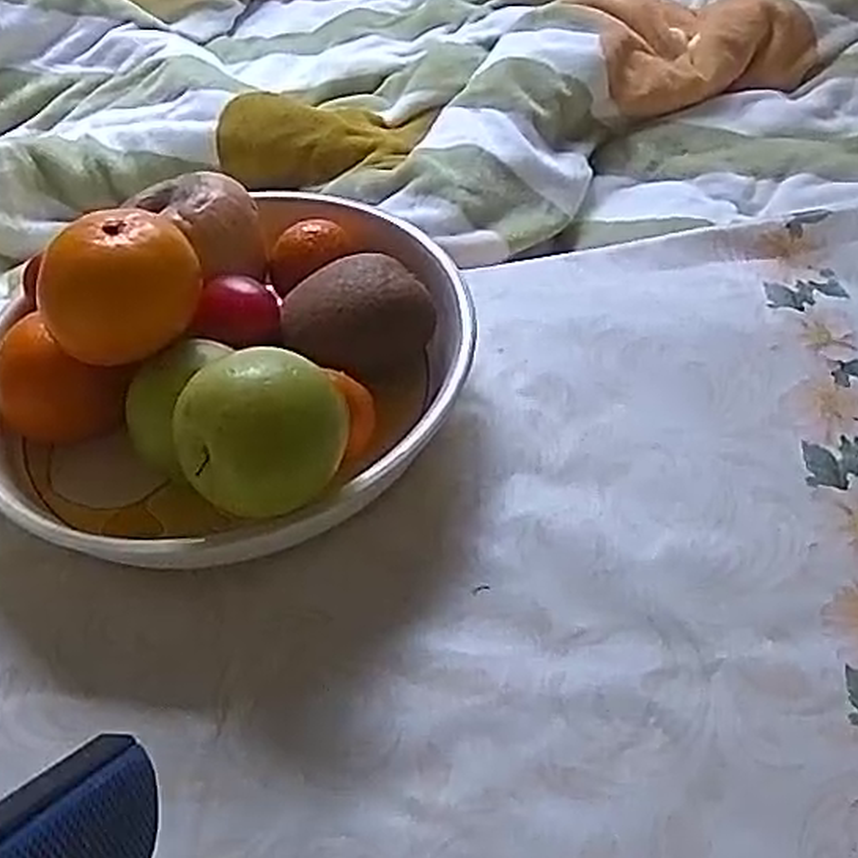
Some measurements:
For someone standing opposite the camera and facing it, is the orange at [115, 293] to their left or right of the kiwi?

right

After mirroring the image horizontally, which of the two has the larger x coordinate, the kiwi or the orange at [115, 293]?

the orange

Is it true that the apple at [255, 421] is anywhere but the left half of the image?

no

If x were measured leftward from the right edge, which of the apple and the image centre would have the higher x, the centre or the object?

the object

